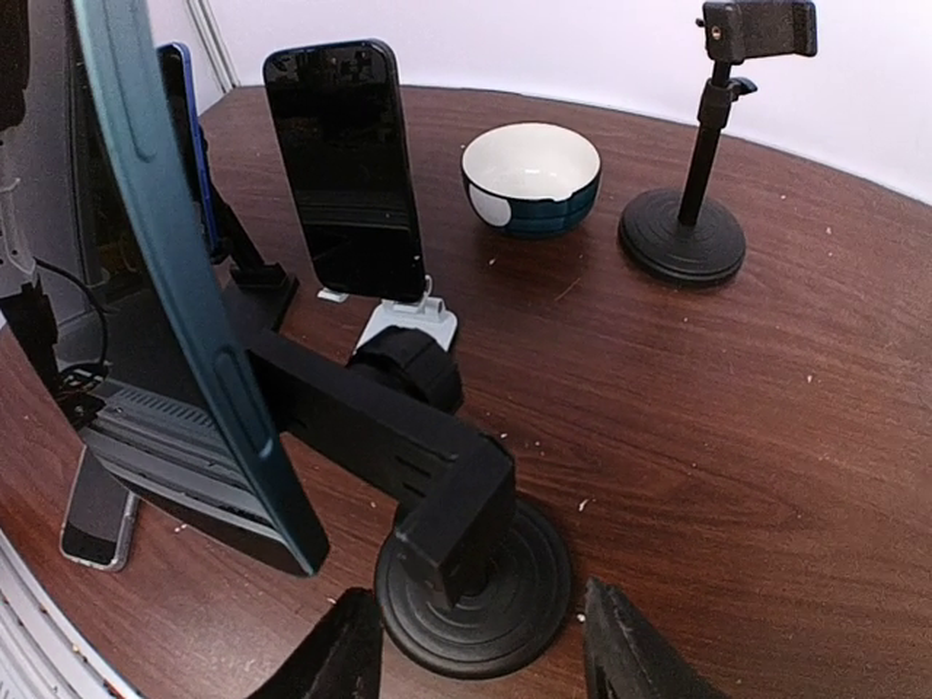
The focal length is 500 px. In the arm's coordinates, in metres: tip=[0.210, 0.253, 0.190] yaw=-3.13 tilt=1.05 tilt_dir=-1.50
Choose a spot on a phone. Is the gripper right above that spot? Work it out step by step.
Phone: pixel (335, 93)
Spot straight below the gripper: (515, 639)
Error right in the image ≈ -0.061 m
Error up in the image ≈ 0.201 m
Image right, in the arm's axes = (cos(yaw), sin(yaw)) = (cos(-3.13), sin(-3.13)) = (-1.000, -0.012)
Image up, in the arm's axes = (-sin(yaw), cos(yaw)) = (0.012, -1.000)
Move = error right × image right + error up × image up = -0.061 × (-1.000, -0.012) + 0.201 × (0.012, -1.000) = (0.063, -0.200) m
Goal = tip + move = (0.210, 0.253) + (0.063, -0.200) = (0.273, 0.053) m
Length of the move = √(0.063² + (-0.200)²) = 0.210 m
Lined up (within 0.02 m)? 0.210 ≥ 0.02, so no
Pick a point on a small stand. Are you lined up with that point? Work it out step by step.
Small stand: pixel (680, 236)
Spot straight below the gripper: (515, 639)
Error right in the image ≈ 0.150 m
Error up in the image ≈ 0.276 m
Image right, in the arm's axes = (cos(yaw), sin(yaw)) = (cos(-3.13), sin(-3.13)) = (-1.000, -0.012)
Image up, in the arm's axes = (-sin(yaw), cos(yaw)) = (0.012, -1.000)
Move = error right × image right + error up × image up = 0.150 × (-1.000, -0.012) + 0.276 × (0.012, -1.000) = (-0.147, -0.278) m
Goal = tip + move = (0.210, 0.253) + (-0.147, -0.278) = (0.063, -0.025) m
Length of the move = √((-0.147)² + (-0.278)²) = 0.314 m
Lined up (within 0.02 m)? 0.314 ≥ 0.02, so no
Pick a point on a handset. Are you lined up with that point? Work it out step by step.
Handset: pixel (172, 54)
Spot straight below the gripper: (515, 639)
Error right in the image ≈ -0.176 m
Error up in the image ≈ 0.266 m
Image right, in the arm's axes = (cos(yaw), sin(yaw)) = (cos(-3.13), sin(-3.13)) = (-1.000, -0.012)
Image up, in the arm's axes = (-sin(yaw), cos(yaw)) = (0.012, -1.000)
Move = error right × image right + error up × image up = -0.176 × (-1.000, -0.012) + 0.266 × (0.012, -1.000) = (0.179, -0.264) m
Goal = tip + move = (0.210, 0.253) + (0.179, -0.264) = (0.389, -0.011) m
Length of the move = √(0.179² + (-0.264)²) = 0.319 m
Lined up (within 0.02 m)? 0.319 ≥ 0.02, so no
